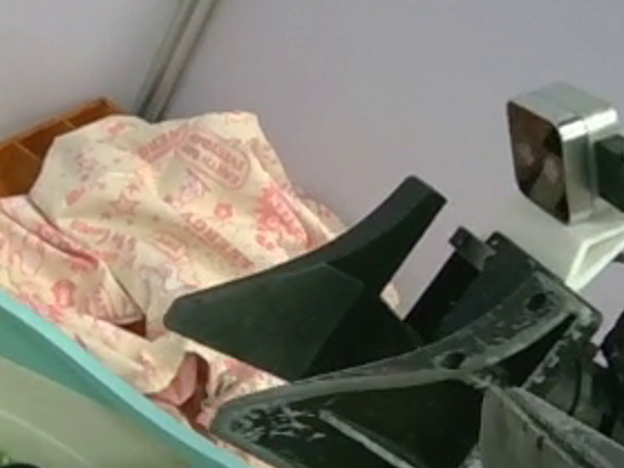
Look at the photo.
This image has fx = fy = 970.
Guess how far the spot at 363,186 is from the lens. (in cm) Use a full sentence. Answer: Measured from the camera, the spot at 363,186 is 101.1 cm away.
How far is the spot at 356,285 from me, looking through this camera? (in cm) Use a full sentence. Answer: From the lens, the spot at 356,285 is about 40.1 cm away.
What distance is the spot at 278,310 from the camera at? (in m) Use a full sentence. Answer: The estimated depth of the spot at 278,310 from the camera is 0.392 m.
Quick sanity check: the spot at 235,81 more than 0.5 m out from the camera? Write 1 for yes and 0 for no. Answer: 1
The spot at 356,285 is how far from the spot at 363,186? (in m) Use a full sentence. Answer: The distance of the spot at 363,186 from the spot at 356,285 is about 0.614 m.
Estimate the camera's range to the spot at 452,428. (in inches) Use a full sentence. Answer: Seen from the camera, the spot at 452,428 lies at a depth of 12.9 in.
